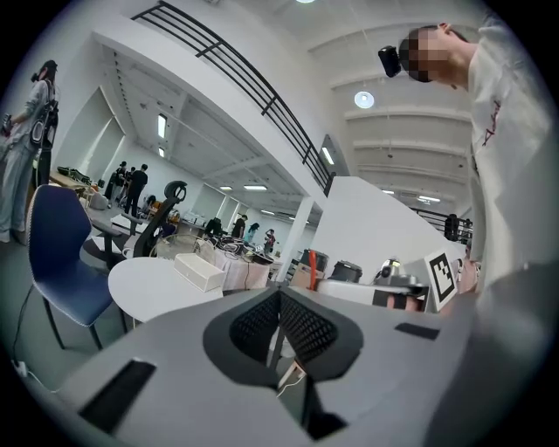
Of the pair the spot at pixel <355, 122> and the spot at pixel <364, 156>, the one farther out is the spot at pixel <364, 156>.
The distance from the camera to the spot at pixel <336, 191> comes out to 4.08 m.
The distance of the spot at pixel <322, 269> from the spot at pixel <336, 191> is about 2.58 m.
